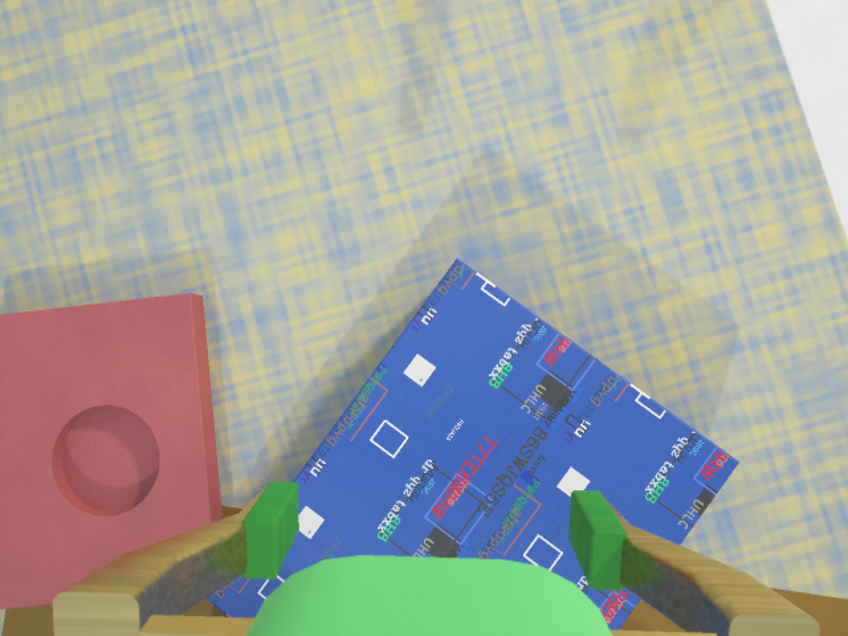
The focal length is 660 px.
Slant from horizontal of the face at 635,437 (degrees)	0 degrees
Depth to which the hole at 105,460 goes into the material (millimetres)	6 millimetres
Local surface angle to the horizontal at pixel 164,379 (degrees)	0 degrees
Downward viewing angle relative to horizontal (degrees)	86 degrees
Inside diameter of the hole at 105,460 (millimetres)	40 millimetres
